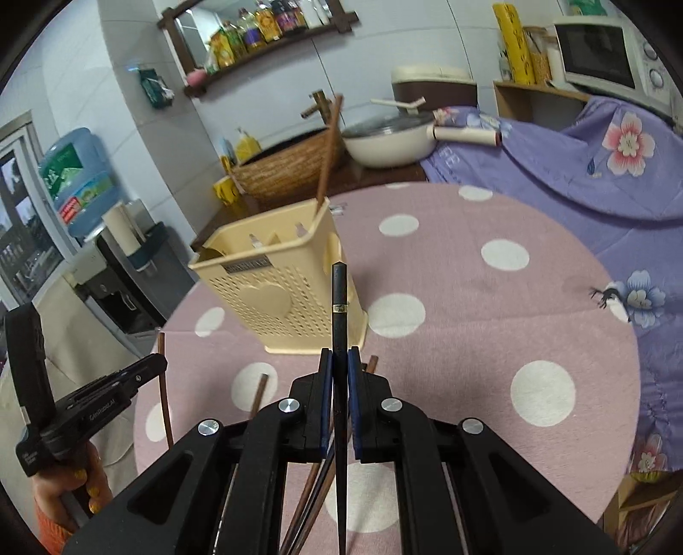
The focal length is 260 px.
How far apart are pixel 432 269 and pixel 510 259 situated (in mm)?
114

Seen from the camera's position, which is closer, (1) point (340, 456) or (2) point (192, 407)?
(1) point (340, 456)

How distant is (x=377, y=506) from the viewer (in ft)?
0.521

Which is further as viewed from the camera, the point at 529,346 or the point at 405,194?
the point at 405,194

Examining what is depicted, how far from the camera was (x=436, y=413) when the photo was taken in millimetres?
205

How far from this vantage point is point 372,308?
1.072ft

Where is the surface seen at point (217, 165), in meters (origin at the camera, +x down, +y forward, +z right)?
(-0.559, 1.007, -0.566)

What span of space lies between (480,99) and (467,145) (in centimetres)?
57.2

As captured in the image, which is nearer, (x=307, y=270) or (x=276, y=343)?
(x=307, y=270)

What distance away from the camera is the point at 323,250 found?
0.689ft

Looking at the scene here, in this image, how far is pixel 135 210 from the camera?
0.720 metres

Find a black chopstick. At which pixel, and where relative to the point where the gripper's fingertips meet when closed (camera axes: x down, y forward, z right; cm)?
(340,299), offset (-3.1, -1.1, -0.2)

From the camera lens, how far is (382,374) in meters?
0.256

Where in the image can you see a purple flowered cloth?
(598, 162)

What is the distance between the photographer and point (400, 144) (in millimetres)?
590

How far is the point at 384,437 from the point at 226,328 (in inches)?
15.03

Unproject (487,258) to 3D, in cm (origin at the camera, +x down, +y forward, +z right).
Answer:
(-4.0, 31.9, 20.1)

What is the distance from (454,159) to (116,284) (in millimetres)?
1122

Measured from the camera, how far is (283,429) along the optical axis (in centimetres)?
6.8

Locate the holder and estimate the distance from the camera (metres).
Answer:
(273,290), 0.229 metres
